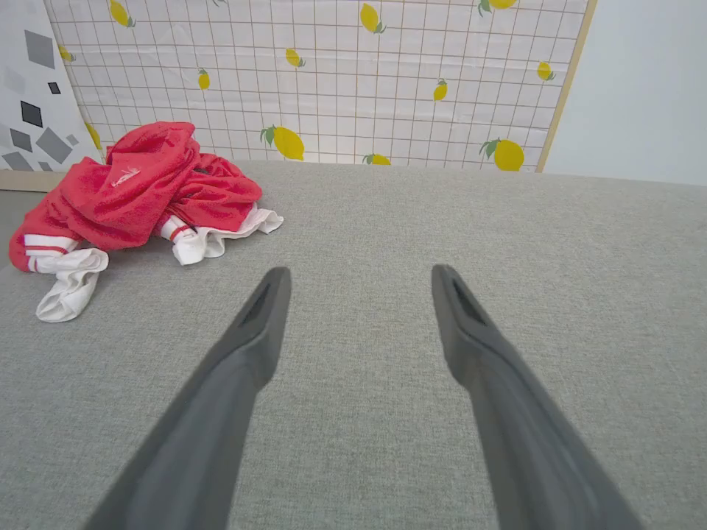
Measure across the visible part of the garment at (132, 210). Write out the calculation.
Physical size ≈ 20.4 cm
Opposite edges: (13, 263), (235, 166)
Size in pixels = √((235 − 13)² + (263 − 166)²) = 242 px
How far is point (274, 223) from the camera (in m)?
0.327
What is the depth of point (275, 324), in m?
0.088
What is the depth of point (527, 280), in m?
0.271
